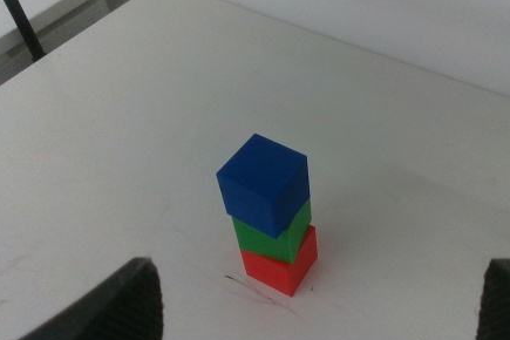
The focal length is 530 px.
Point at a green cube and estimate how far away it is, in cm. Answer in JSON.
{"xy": [279, 247], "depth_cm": 43.1}
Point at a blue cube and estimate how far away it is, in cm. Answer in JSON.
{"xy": [264, 181], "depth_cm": 37.4}
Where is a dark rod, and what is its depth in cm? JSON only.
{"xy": [25, 24], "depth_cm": 81.8}
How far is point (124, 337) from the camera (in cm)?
9.6
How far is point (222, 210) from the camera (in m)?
0.557
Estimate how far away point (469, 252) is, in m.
0.497
